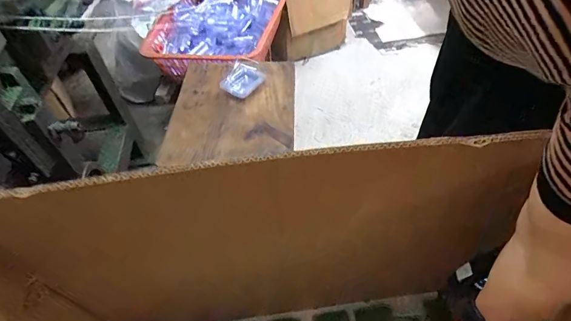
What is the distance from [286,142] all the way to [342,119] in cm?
76.9

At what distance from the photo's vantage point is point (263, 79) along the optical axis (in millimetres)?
807

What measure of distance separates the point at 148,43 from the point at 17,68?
1.680 ft

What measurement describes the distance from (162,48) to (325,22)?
0.67 m

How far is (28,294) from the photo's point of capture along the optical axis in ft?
1.35

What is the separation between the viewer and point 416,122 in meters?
1.41

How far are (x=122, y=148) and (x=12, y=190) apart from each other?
0.85m

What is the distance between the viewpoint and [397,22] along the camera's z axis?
6.875ft

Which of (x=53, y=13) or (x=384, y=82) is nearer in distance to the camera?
(x=53, y=13)

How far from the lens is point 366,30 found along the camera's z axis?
6.025 ft

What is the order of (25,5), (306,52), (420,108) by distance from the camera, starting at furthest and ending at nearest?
(306,52) → (420,108) → (25,5)

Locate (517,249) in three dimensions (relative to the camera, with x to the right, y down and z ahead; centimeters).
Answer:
(20.4, 7.8, 31.7)

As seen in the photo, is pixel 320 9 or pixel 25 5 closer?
pixel 25 5

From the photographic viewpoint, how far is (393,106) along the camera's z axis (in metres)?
1.48

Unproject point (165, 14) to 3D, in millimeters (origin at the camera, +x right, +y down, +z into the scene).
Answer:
(-408, -497, 1225)

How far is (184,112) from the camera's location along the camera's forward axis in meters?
0.75

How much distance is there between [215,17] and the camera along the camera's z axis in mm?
1284

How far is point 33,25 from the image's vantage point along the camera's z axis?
0.58 meters

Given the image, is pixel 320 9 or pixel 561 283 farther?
pixel 320 9

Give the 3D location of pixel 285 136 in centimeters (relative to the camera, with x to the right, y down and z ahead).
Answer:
(0.1, -4.6, 69.9)

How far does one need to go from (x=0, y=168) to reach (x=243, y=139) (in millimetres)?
387

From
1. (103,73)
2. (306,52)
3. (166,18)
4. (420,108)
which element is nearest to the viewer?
(103,73)

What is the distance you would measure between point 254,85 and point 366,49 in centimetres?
111.0
